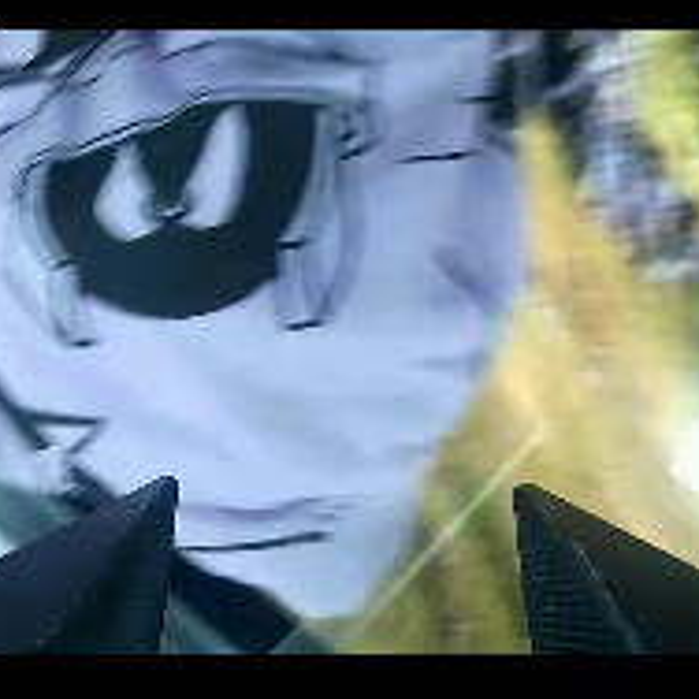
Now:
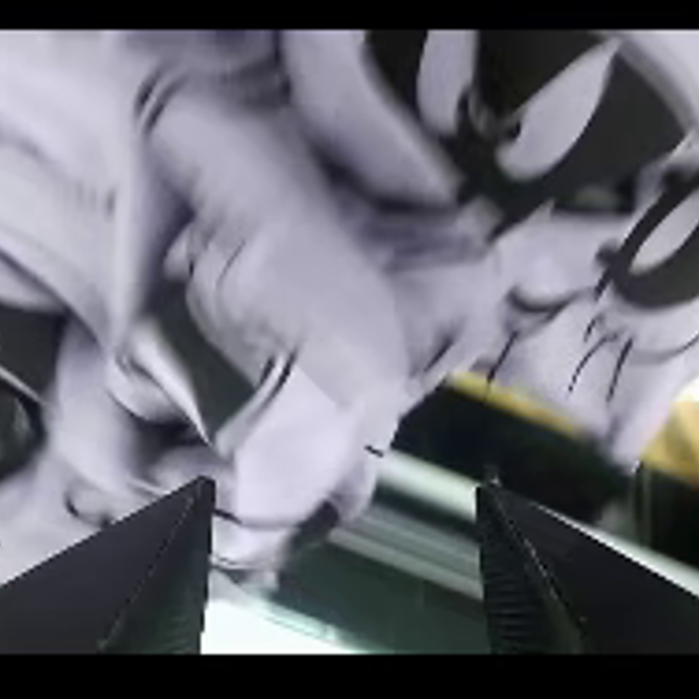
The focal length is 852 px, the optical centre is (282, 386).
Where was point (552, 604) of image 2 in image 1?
on the gripper
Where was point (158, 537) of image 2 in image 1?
on the gripper
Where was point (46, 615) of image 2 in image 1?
on the gripper
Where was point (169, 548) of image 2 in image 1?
on the gripper
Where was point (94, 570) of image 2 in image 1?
on the gripper
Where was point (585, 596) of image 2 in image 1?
on the gripper
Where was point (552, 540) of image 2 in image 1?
on the gripper
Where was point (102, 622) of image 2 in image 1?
on the gripper
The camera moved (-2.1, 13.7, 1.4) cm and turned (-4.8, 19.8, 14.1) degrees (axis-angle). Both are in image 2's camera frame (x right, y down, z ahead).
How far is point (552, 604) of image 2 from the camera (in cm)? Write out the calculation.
Same point in image 1: it moves with the camera, so can't triangulate
Depth by eye ≈ 13.2 cm
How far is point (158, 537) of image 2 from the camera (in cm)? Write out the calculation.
Same point in image 1: it moves with the camera, so can't triangulate
Depth by eye ≈ 14.1 cm
